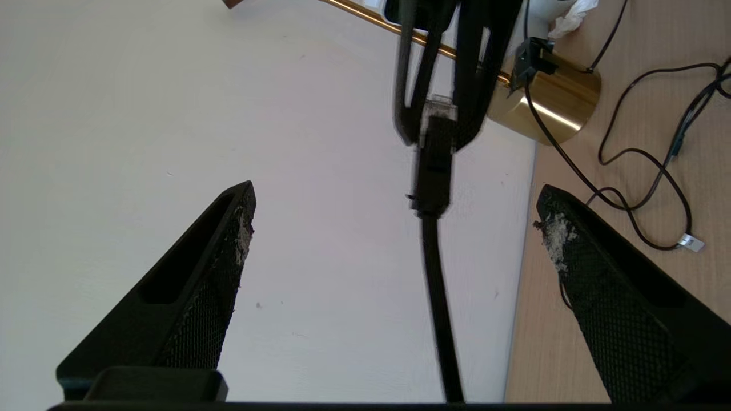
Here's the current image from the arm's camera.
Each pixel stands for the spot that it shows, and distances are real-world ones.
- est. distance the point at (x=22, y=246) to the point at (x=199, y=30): 0.328 meters
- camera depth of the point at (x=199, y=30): 0.493 meters
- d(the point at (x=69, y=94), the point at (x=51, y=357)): 0.287 meters
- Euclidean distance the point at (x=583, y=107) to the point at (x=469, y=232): 0.226 meters
